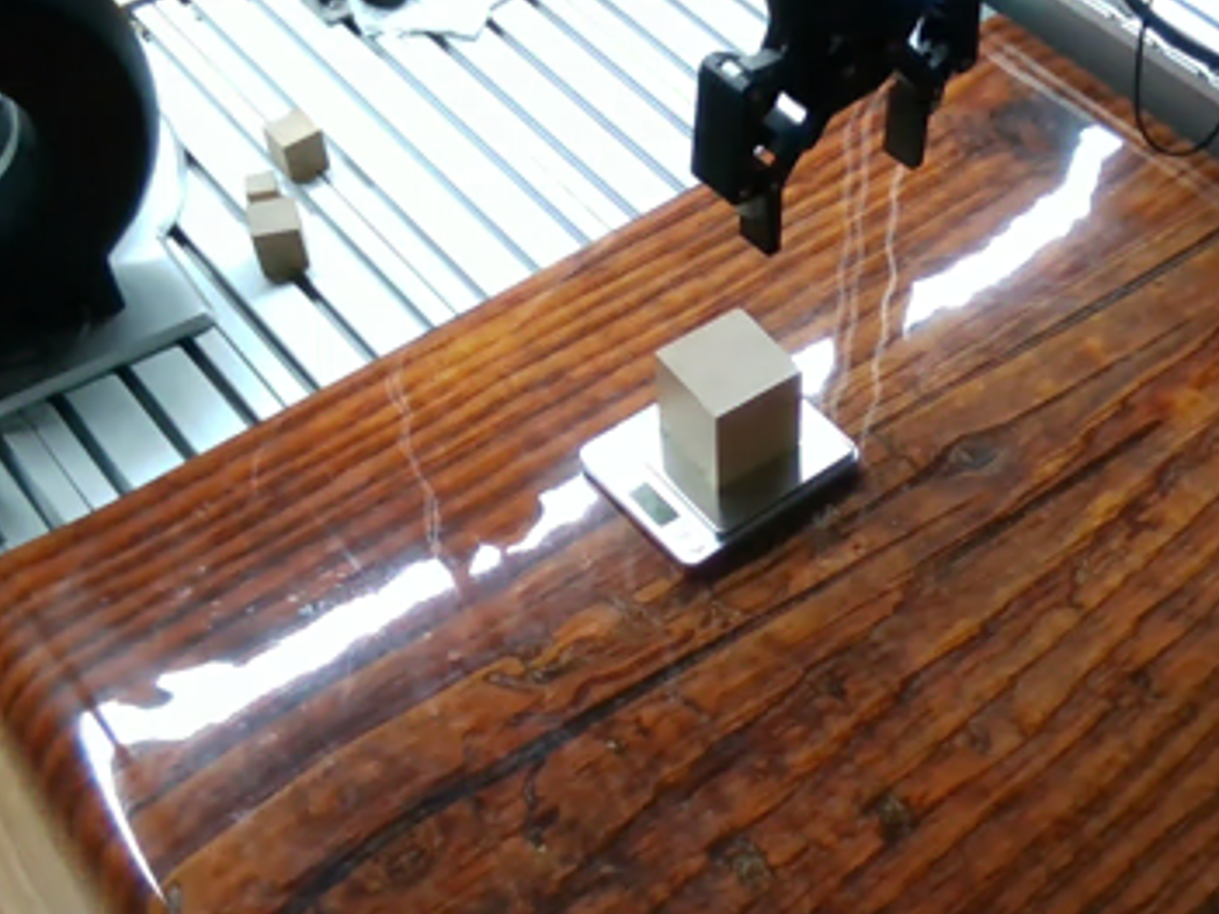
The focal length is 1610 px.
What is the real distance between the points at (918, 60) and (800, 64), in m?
0.068
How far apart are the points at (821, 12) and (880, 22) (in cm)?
2.4
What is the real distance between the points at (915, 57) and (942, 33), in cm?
5.3
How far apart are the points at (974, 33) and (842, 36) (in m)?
0.087
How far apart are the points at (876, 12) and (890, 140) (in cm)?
13.8
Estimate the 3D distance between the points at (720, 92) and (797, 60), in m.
0.034
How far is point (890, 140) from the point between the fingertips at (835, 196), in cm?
4.4
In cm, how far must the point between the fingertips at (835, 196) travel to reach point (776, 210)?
5.3
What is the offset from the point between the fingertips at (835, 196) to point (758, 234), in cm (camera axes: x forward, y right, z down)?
-3.4, -3.5, 2.4
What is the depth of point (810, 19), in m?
0.630
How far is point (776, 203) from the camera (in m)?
0.696
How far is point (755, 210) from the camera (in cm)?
69.6
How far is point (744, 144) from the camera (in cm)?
65.3
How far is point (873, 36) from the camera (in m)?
0.668
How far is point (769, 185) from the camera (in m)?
0.682
